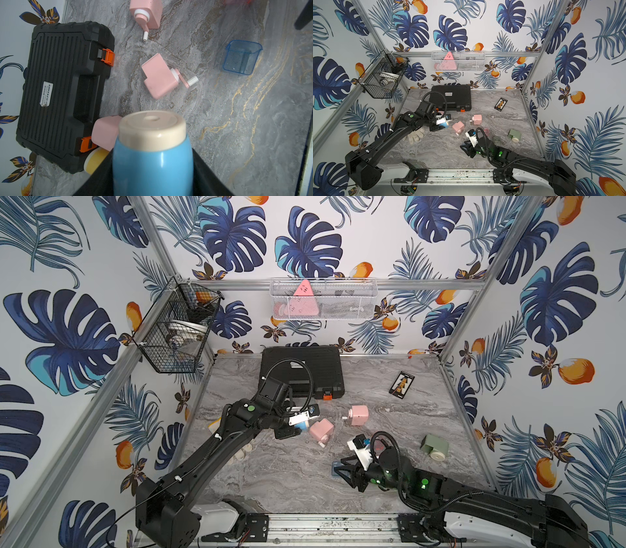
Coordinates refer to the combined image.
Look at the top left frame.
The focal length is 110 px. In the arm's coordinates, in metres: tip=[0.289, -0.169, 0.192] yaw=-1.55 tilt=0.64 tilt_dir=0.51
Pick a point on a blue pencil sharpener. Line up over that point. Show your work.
Blue pencil sharpener: pixel (152, 161)
Spot straight below the gripper: (154, 154)
Gap right in the picture: about 0.011 m
Gap up in the picture: about 0.013 m (as if seen from straight overhead; perspective puts the point's pixel below the landing spot)
Picture right, in the arm's axes = (cos(yaw), sin(yaw)) = (cos(-1.55), sin(-1.55)) = (0.021, -1.000)
Picture up, in the arm's axes = (-sin(yaw), cos(yaw)) = (1.000, 0.021)
Move = gap right * picture right + gap up * picture up = 0.011 * (0.021, -1.000) + 0.013 * (1.000, 0.021) = (0.013, -0.011) m
Target = tip + move = (0.289, -0.169) + (0.013, -0.011) = (0.302, -0.180) m
Length of the move = sqrt(0.013^2 + (-0.011)^2) = 0.017 m
Already lined up (within 0.02 m)? 0.017 < 0.02, so yes
